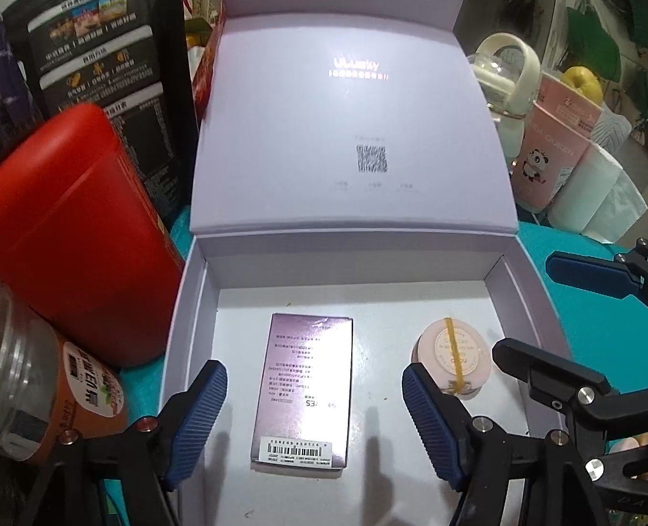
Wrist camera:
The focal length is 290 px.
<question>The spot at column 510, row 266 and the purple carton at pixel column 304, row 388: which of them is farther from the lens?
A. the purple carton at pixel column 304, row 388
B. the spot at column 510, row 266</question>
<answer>B</answer>
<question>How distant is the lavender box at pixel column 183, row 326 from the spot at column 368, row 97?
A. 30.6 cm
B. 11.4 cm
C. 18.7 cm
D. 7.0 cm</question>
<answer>C</answer>
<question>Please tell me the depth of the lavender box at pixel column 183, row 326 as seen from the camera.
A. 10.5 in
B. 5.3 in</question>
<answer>B</answer>
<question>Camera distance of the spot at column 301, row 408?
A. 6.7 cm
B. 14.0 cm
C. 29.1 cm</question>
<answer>B</answer>
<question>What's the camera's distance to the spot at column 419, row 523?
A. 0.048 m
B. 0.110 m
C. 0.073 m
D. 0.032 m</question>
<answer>B</answer>
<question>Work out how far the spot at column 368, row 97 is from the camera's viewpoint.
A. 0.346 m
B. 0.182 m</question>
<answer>B</answer>
